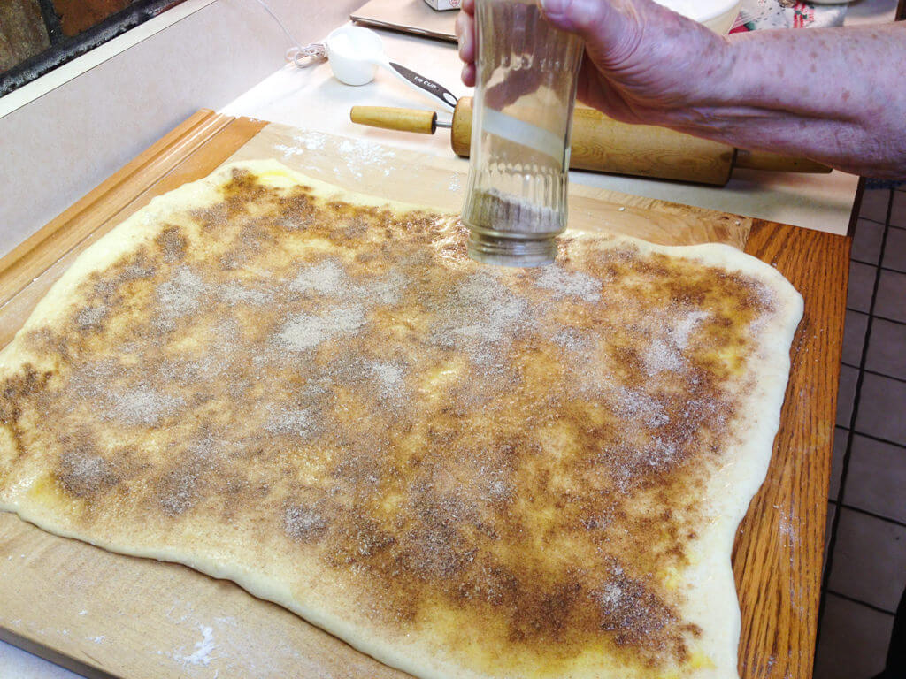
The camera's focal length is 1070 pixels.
1. I'd like the distance from the camera to the rolling pin handle at (778,162).
A) 168.0 cm
B) 93.7 cm
B
2. Work out how far the spot at pixel (679,394) is from the white measuring cup at (371,57).
A) 28.6 cm
B) 92.8 cm
C) 51.6 cm
D) 15.9 cm
C
3. Find the distance between the white measuring cup and the camera.
A) 55.9 cm
B) 109.4 cm
B
4. Let me check the distance from the rolling pin handle at (778,162) to the spot at pixel (741,308).
A) 17.2 cm
B) 27.4 cm
A
5. Camera-to-spot at pixel (142,558) range?
A) 72.1 cm
B) 146.8 cm
C) 35.4 cm
D) 298.9 cm
A
